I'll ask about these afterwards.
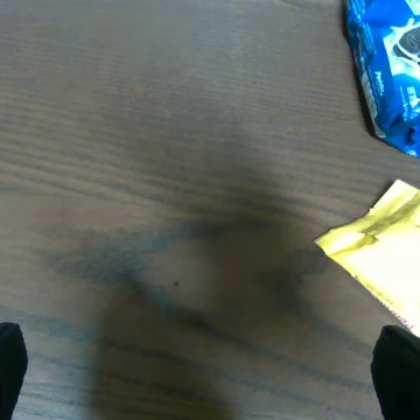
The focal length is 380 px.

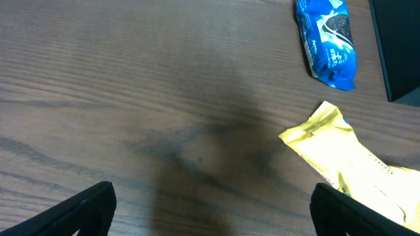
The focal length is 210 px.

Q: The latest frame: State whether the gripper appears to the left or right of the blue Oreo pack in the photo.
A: left
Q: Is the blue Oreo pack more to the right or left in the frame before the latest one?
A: right
